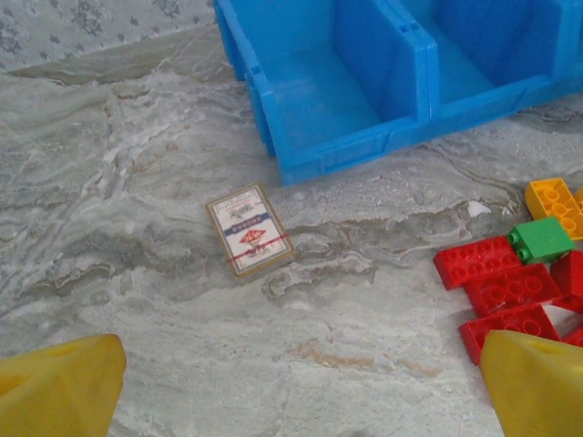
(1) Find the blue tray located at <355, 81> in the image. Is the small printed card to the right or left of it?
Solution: Left.
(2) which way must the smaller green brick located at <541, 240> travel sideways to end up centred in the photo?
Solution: Left.
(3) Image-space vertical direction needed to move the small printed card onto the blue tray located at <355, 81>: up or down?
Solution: Up.
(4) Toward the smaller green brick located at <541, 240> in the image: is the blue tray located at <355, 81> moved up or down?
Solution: Down.
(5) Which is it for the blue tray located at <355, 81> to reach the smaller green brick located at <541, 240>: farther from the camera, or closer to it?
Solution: Closer.
